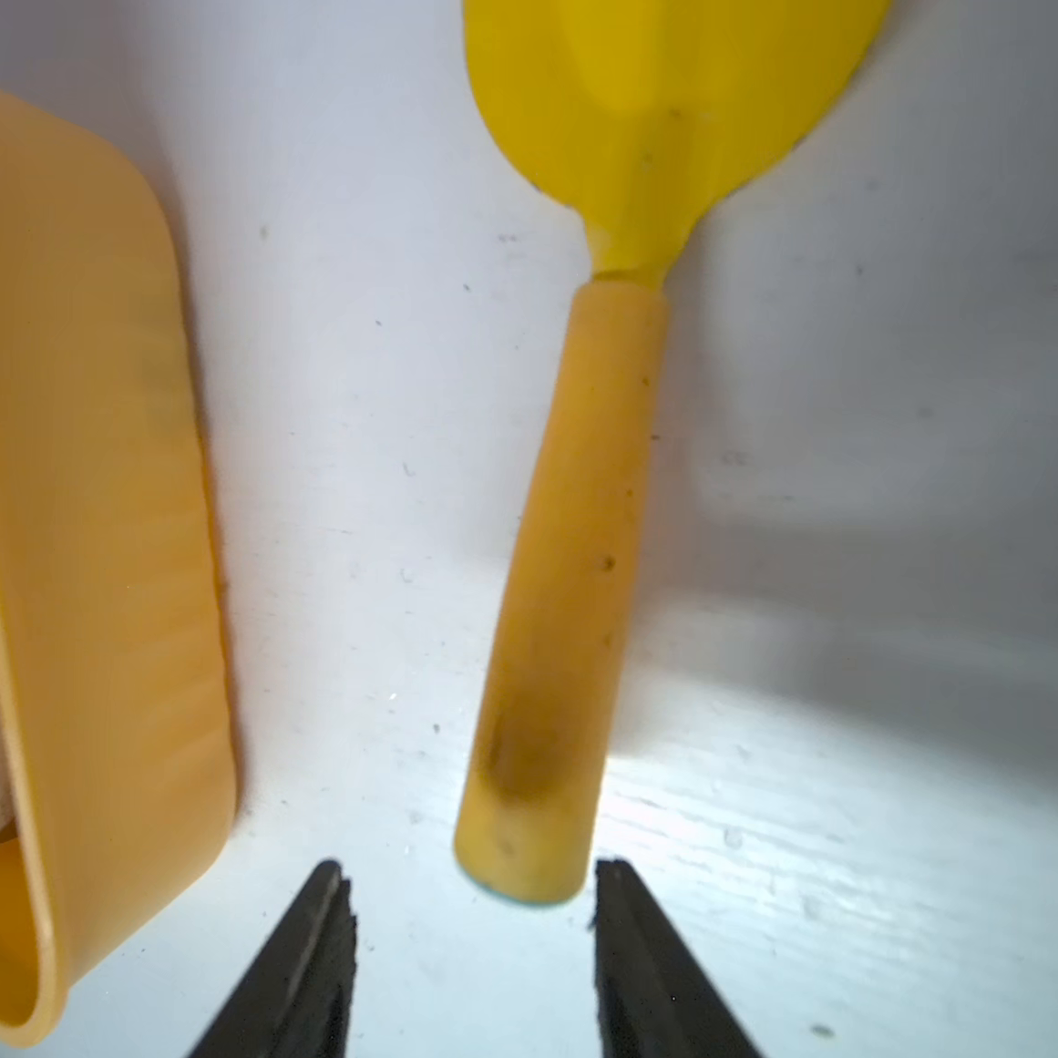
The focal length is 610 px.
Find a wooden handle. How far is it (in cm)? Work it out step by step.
Pixel: (532, 787)
Opposite edges: (508, 579), (630, 600)
Apparent size = sqrt((630 - 508)^2 + (600 - 579)^2) = 124 px
Actual size: about 2.1 cm
Distance from the camera = focal length * actual size / apparent size = 610 * 2.1 / 124 = 10.3 cm
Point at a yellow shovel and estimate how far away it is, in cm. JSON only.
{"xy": [641, 104], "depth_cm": 10.1}
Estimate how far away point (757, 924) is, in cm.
12.0
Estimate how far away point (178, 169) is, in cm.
17.1
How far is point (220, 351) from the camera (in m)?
0.17
